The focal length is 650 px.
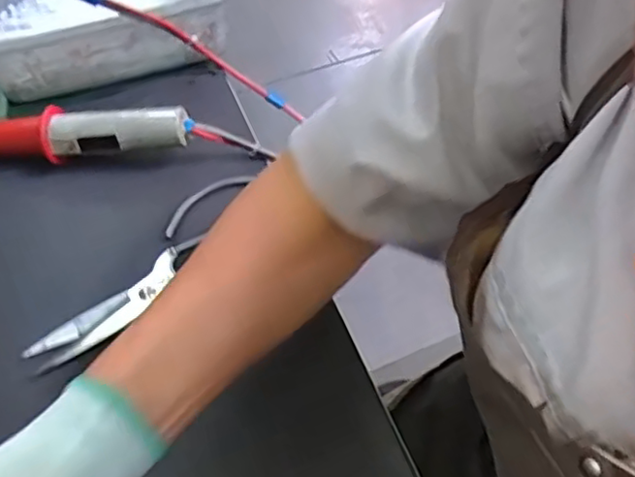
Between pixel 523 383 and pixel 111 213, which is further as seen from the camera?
pixel 111 213

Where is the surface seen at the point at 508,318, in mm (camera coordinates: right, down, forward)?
(72, 30, 250)

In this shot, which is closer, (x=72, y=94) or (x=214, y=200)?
(x=214, y=200)

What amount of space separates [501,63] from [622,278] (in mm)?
91

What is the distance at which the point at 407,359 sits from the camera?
1.218m

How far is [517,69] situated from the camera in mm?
245

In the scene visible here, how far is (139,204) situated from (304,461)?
0.229 meters

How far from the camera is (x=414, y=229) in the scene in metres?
0.344

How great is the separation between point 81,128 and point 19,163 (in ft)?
0.225

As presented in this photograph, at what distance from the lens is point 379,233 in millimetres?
341

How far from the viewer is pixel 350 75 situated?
173.0cm

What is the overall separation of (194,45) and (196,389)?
1.146ft

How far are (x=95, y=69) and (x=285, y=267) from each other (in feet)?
1.064

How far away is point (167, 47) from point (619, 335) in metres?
0.462

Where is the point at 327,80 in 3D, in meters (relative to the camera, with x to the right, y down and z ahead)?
(0.024, -0.419, 1.720)

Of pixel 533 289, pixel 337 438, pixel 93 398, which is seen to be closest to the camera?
pixel 533 289

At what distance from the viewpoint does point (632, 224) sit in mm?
212

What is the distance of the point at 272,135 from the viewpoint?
144.4 centimetres

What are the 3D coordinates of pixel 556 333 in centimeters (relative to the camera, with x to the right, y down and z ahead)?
(8.5, 3.4, 23.6)

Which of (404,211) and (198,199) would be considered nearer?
(404,211)

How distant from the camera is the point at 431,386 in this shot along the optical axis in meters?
0.466

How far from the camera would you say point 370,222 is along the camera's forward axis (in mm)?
333

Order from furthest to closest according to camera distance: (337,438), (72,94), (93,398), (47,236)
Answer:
(72,94) > (47,236) > (337,438) > (93,398)
